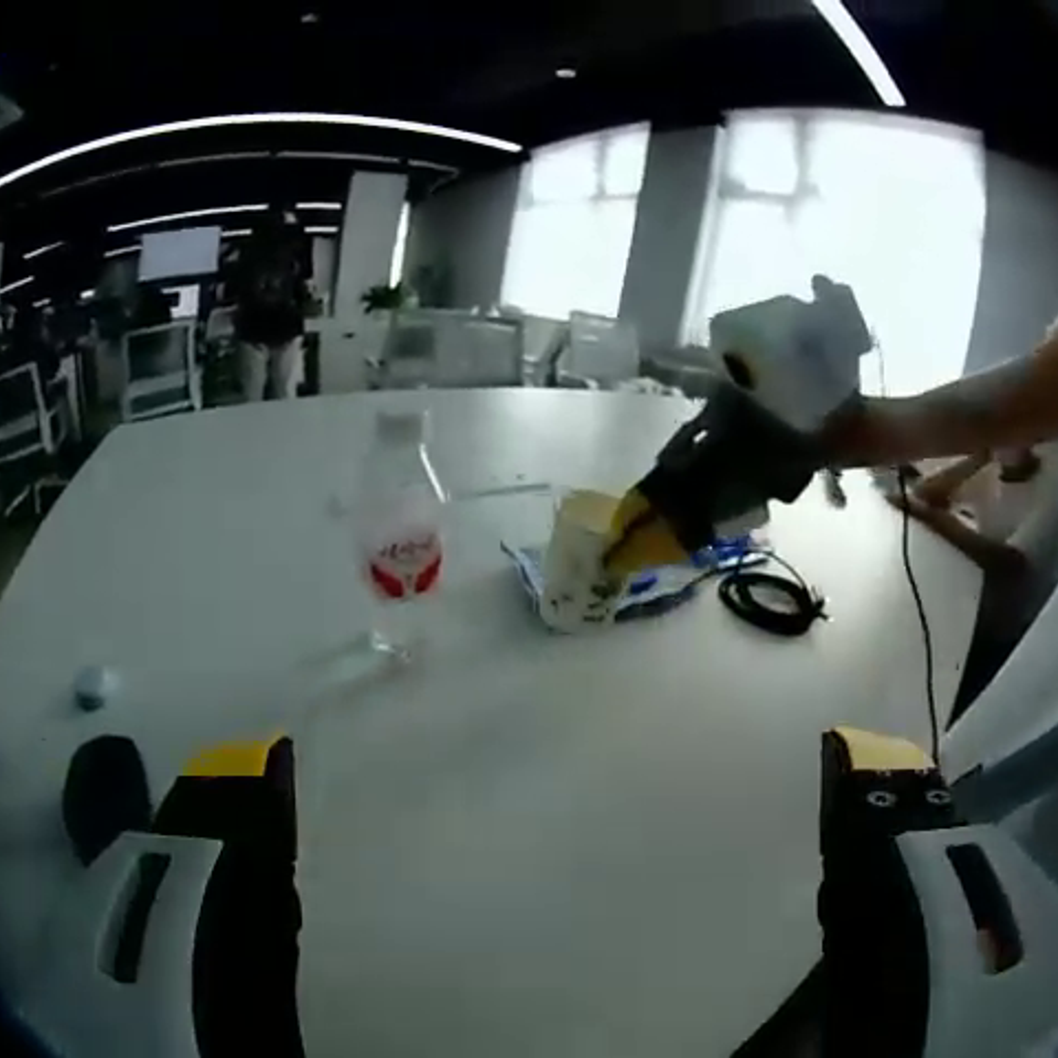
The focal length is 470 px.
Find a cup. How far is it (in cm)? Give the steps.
Pixel: (580, 596)
Endpoints: (580, 632), (589, 491)
Span in pixels = √((589 − 580)² + (632 − 491)²) = 141 px
Real span ≈ 9.3 cm
Depth = focal length × real span ÷ span in pixels = 470 × 9.3 ÷ 141 = 31.0 cm
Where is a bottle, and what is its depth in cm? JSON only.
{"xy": [400, 497], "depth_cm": 25.6}
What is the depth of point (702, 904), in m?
0.18
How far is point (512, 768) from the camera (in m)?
0.26
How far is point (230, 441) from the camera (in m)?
0.64
